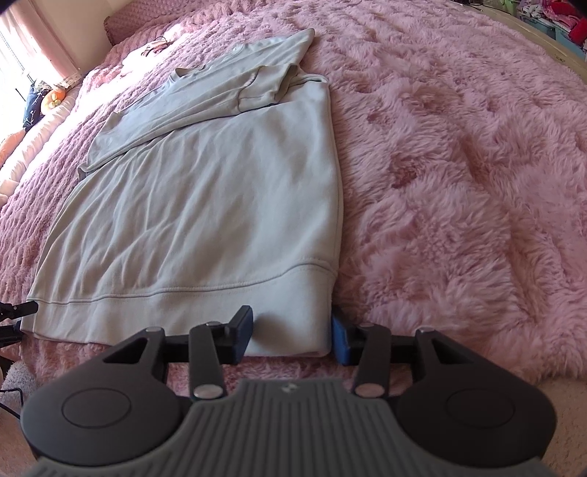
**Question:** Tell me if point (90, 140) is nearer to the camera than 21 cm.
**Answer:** no

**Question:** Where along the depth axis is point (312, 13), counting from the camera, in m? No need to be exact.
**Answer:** 0.56 m

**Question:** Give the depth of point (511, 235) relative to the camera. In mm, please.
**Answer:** 130 mm

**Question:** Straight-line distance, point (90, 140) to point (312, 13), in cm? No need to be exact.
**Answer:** 68 cm

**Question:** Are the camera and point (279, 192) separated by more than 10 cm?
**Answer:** yes

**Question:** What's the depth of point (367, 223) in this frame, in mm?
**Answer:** 169 mm

